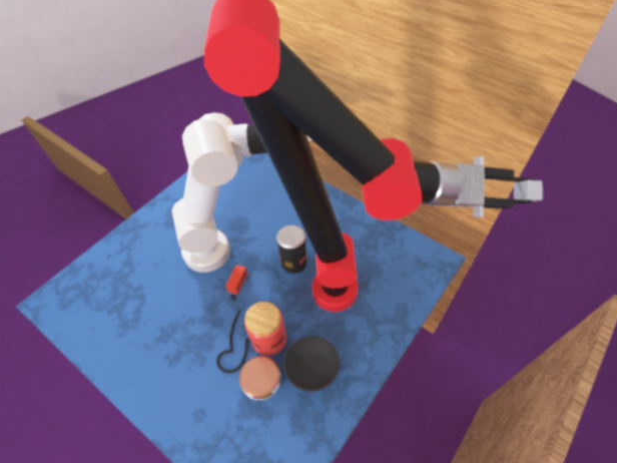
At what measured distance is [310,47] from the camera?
1.112 m

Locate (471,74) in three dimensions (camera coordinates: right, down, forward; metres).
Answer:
(0.345, -0.331, 0.874)

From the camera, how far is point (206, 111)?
2672mm

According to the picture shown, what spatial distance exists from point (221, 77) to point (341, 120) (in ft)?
0.501

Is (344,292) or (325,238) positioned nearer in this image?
(325,238)

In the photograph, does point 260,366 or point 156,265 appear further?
point 156,265

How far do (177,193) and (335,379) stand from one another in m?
0.704

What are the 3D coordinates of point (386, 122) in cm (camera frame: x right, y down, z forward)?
(21.0, -29.2, 111.3)

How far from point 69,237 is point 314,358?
1.744 metres

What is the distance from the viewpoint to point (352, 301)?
0.944 metres

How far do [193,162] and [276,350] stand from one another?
1.401ft

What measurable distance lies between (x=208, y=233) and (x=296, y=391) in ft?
1.312

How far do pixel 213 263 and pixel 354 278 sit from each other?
37.0 centimetres

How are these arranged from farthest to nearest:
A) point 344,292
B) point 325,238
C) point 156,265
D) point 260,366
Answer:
1. point 156,265
2. point 344,292
3. point 260,366
4. point 325,238

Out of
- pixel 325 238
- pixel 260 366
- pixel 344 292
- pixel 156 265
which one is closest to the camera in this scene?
pixel 325 238

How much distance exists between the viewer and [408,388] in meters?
1.583

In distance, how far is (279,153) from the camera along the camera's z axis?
587mm

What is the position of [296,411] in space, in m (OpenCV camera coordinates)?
(-0.024, 0.371, 0.826)

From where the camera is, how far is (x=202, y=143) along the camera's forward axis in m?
0.782

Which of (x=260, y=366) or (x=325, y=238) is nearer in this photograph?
(x=325, y=238)

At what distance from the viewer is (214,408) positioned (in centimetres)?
83.7

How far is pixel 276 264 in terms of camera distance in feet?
3.422

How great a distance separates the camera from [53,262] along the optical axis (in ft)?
6.617
